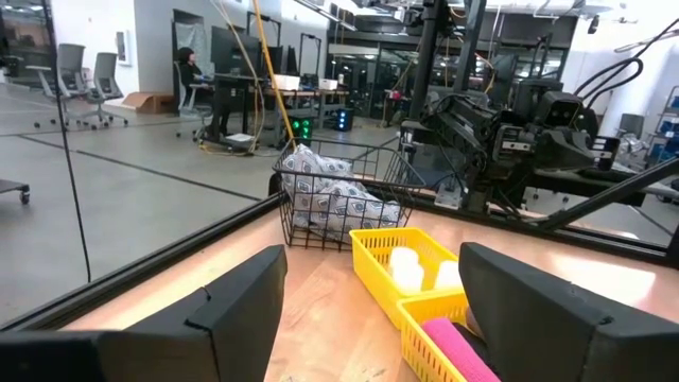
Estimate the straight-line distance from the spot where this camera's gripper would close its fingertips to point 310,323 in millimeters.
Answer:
278

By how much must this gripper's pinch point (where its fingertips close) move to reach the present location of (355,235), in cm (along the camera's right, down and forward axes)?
(0.8, 3.3, 34.3)

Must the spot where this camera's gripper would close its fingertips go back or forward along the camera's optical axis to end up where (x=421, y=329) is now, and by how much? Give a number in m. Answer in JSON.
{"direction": "forward", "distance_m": 0.185}

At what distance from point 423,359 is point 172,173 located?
3.454 meters

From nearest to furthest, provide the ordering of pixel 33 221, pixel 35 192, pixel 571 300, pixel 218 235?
pixel 571 300 < pixel 218 235 < pixel 33 221 < pixel 35 192

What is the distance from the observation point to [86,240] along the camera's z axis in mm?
1964

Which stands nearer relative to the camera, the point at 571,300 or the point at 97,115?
the point at 571,300

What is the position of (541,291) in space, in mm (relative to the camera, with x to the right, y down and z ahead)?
(41, 20, 70)

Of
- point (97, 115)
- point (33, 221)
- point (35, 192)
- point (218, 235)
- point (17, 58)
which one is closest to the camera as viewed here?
point (218, 235)

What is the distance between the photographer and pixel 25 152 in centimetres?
340.4

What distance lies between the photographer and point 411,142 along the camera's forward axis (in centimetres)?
118.0

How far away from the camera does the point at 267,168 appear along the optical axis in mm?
3843

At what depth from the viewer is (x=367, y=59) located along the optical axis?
4947 millimetres

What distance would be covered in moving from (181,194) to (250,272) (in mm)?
3036

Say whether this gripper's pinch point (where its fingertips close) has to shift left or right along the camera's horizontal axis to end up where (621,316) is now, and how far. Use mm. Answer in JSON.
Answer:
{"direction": "right", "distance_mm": 39}

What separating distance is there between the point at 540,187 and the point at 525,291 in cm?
111.1

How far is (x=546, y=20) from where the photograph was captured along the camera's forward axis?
4.275 metres

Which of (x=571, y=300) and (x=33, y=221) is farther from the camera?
(x=33, y=221)

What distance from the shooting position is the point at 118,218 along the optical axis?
7.502 ft

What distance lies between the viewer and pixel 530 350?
0.073 m

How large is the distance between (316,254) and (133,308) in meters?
0.238

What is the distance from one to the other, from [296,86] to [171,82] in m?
2.498

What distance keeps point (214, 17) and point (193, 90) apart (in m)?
1.822

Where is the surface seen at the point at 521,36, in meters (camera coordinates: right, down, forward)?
(2.291, -2.028, 4.356)

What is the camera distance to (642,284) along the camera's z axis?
0.531 meters

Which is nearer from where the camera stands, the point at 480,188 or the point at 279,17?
the point at 480,188

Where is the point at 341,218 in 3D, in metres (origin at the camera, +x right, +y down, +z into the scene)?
(-0.002, 0.034, 0.507)
